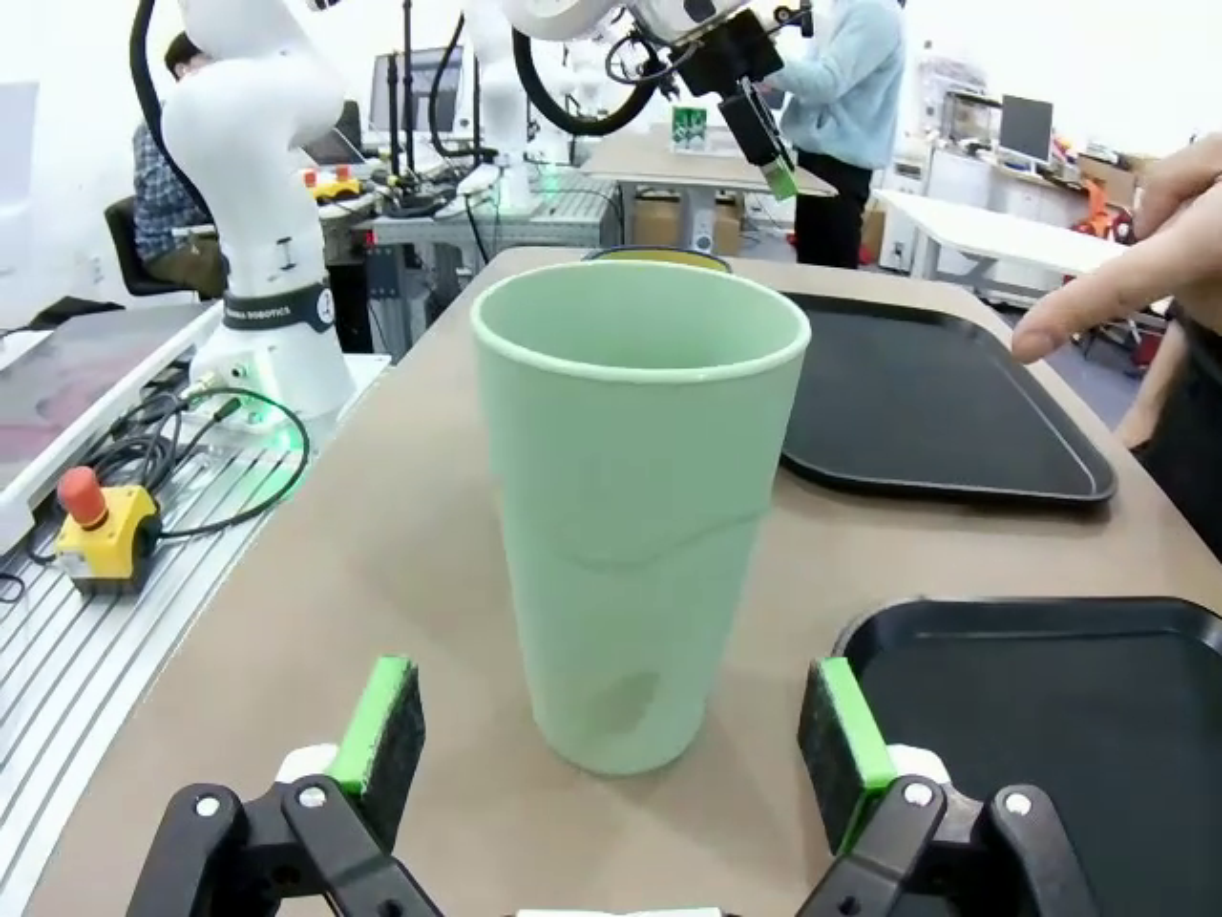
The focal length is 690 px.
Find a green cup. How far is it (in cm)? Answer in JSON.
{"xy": [638, 383], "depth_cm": 13.7}
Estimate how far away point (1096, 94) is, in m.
3.399
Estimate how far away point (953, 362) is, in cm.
56.7
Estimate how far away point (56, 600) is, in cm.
45.8
